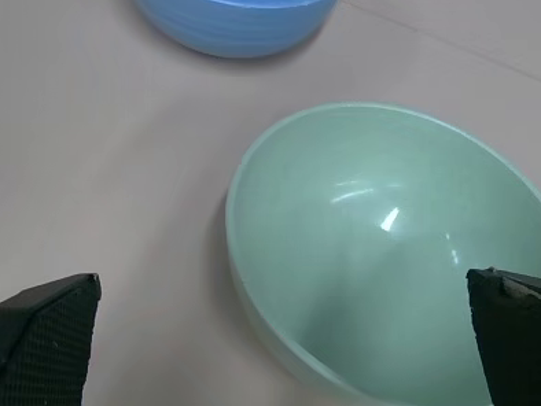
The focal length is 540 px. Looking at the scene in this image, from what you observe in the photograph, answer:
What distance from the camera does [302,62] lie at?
338 millimetres

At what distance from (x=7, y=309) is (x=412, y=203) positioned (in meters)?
0.210

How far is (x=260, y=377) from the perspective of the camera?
8.33 inches

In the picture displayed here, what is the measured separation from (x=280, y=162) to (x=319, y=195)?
29 mm

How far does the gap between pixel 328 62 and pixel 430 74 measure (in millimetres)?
69

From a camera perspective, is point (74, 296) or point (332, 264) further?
point (332, 264)

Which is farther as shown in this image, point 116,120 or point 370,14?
point 370,14

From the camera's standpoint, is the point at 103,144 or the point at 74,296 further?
the point at 103,144

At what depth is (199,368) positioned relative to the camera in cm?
20.8

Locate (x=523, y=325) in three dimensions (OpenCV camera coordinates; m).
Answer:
(0.038, 0.018, 0.083)

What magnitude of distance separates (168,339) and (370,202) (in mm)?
111

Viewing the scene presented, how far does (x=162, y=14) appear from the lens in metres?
0.277

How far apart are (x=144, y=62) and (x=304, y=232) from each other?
143mm

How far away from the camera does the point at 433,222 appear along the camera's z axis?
0.842 feet

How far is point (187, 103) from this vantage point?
0.296 metres

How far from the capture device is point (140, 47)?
1.033 feet

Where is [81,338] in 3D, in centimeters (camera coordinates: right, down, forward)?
(-3.3, 2.3, 9.1)

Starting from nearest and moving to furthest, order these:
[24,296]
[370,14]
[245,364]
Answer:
[24,296], [245,364], [370,14]

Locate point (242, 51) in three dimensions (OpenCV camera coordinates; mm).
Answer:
(-15, -81, 294)

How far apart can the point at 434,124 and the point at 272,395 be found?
0.135m

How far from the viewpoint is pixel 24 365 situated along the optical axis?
0.066 metres

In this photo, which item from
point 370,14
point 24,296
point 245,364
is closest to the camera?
point 24,296

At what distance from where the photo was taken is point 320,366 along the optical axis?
17.0 cm
